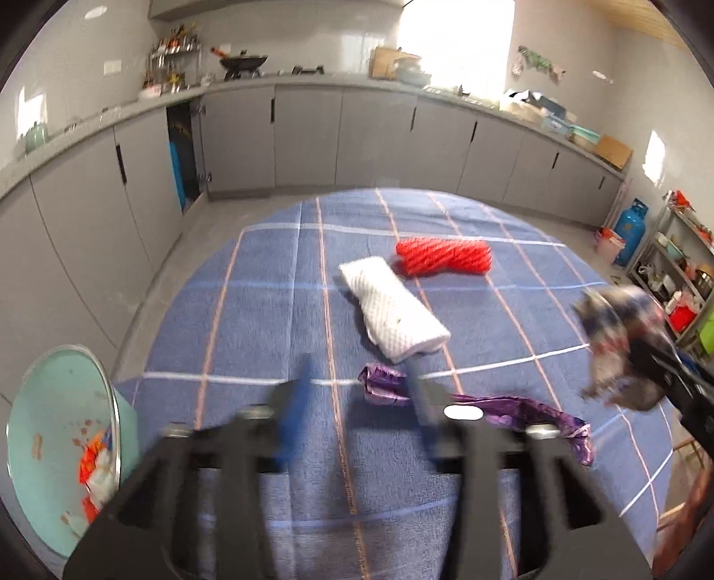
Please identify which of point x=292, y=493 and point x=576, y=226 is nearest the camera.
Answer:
point x=292, y=493
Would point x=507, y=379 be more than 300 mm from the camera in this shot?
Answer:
no
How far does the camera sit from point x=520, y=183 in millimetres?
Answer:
1718 mm
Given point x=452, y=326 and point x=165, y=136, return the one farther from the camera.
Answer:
point x=165, y=136
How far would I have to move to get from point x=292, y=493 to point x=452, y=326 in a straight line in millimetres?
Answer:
180 mm
